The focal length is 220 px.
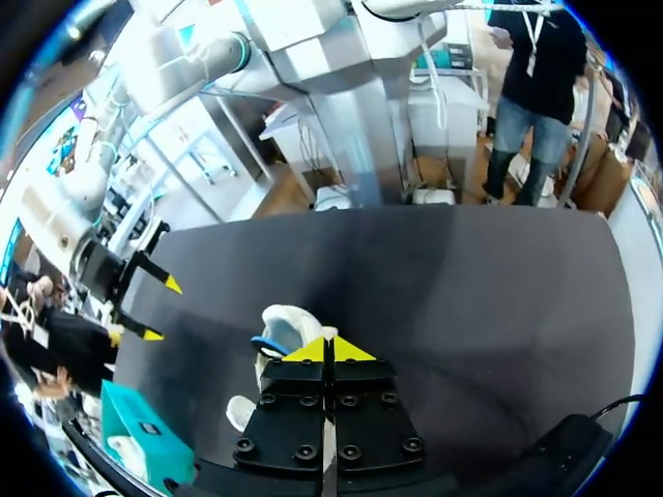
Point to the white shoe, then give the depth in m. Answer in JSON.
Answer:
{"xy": [290, 323], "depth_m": 0.267}

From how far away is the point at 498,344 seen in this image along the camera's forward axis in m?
0.240

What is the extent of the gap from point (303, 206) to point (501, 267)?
5.186 ft

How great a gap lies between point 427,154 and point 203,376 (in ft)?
4.155

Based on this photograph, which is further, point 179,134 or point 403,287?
point 179,134

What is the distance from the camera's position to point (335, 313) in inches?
14.46

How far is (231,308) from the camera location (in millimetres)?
449

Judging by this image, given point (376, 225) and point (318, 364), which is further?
point (376, 225)

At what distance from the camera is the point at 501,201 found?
41.83 inches

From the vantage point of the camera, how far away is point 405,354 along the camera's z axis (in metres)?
0.291

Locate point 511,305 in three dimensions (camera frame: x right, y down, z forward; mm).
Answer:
(296, 86, 260)

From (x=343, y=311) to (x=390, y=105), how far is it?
591 millimetres

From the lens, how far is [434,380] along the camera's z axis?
0.253 m

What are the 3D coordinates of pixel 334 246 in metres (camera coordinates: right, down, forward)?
(0.008, -0.013, 0.445)

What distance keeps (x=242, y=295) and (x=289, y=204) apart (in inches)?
56.97

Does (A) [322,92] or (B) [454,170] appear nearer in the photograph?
(A) [322,92]

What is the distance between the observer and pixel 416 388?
25.6 cm

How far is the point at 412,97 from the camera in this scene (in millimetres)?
787
